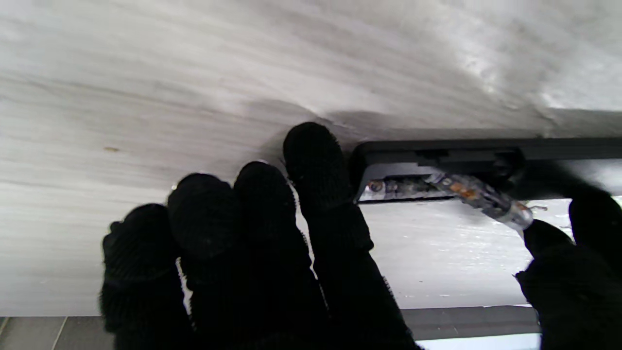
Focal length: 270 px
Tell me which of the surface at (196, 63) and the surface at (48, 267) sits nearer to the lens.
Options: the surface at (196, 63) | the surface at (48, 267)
the surface at (196, 63)
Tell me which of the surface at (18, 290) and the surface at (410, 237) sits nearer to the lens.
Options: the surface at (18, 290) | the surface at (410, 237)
the surface at (410, 237)
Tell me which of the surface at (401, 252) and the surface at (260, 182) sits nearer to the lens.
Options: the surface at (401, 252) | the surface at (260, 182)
the surface at (260, 182)
